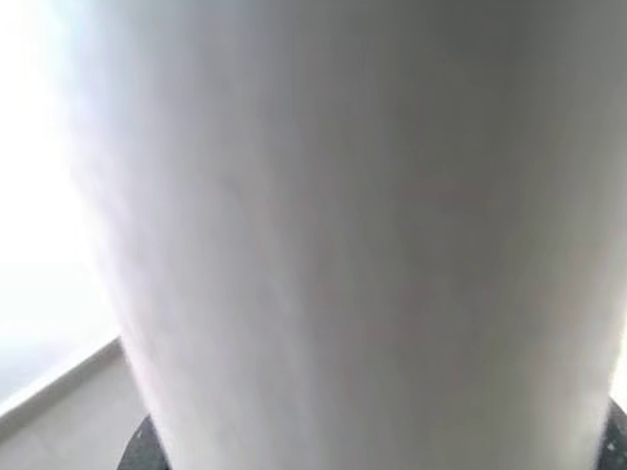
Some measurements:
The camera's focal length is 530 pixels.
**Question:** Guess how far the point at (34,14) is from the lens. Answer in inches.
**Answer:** It's about 2 in away.

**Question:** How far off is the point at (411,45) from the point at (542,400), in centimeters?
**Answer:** Roughly 4 cm in a straight line.

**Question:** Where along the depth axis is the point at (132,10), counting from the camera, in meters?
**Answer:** Looks like 0.04 m.

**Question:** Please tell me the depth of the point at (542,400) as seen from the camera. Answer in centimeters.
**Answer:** Looks like 5 cm.

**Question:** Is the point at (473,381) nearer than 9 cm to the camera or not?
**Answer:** Yes

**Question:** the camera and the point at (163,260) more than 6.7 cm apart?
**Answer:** No

